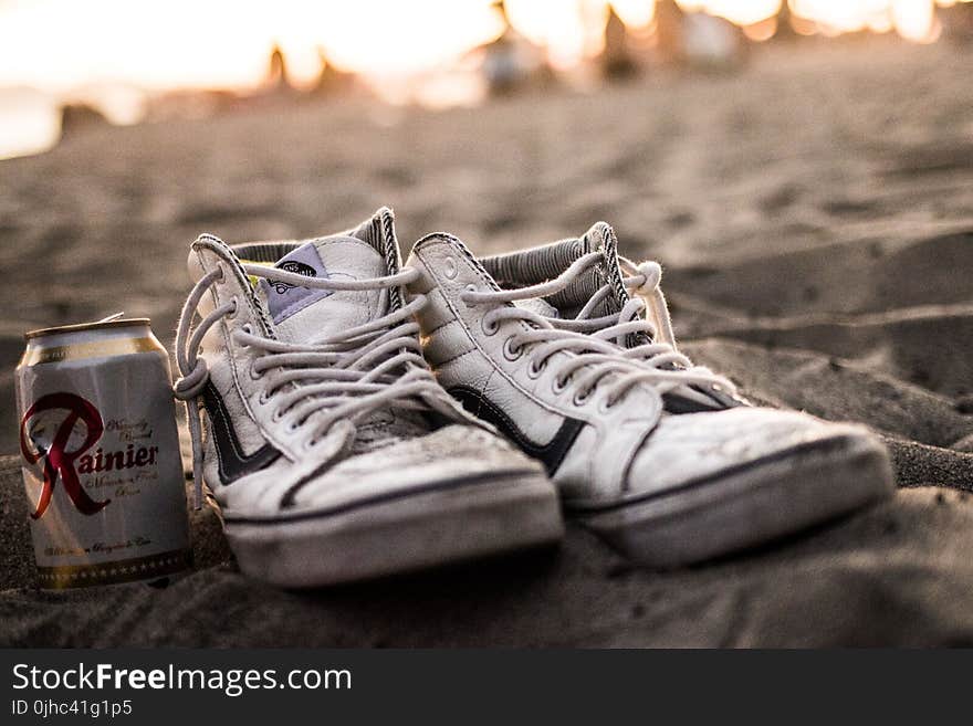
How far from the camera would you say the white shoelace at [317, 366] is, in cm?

70.3 centimetres

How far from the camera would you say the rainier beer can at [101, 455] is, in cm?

69.3 centimetres

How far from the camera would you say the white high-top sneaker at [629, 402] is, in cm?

66.9 centimetres

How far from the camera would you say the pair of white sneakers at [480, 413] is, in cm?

72.0 centimetres

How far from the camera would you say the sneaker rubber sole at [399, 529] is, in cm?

59.5 centimetres

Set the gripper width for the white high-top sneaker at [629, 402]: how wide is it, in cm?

11.7 centimetres

